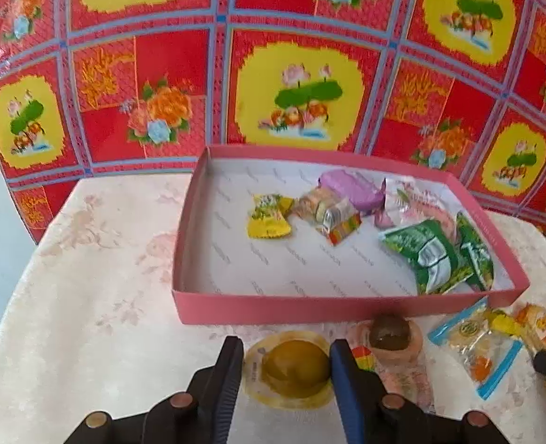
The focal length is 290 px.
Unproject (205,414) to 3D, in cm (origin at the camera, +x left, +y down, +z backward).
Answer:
(2.0, 5.3, -6.6)

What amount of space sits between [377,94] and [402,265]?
6.33 inches

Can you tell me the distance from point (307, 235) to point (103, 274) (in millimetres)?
158

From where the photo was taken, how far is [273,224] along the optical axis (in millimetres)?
213

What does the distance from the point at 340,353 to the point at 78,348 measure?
151 millimetres

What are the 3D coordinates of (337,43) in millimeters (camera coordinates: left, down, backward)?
(-53, -159, -213)

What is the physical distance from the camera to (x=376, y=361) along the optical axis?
133 millimetres

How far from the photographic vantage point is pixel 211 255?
20.0 cm

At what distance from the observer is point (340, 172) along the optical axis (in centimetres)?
27.8

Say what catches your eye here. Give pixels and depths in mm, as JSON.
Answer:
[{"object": "yellow jelly cup", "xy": [296, 367], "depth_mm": 107}, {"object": "pink box", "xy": [296, 310], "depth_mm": 152}, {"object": "red patterned cloth", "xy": [296, 90], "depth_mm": 244}, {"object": "blue-edged packet", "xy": [475, 345], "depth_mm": 143}, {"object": "dark jelly cup", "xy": [390, 331], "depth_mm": 151}, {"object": "round table", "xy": [83, 327], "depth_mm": 145}]

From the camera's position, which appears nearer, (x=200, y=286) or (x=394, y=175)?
(x=200, y=286)

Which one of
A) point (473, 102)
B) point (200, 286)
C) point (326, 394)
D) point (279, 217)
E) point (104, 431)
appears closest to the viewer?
point (104, 431)

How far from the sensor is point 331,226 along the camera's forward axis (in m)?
0.217

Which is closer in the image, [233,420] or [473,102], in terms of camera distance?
[233,420]

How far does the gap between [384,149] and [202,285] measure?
0.745 feet

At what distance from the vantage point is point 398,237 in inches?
7.85

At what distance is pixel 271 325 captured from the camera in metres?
0.163

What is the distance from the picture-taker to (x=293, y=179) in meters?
0.288
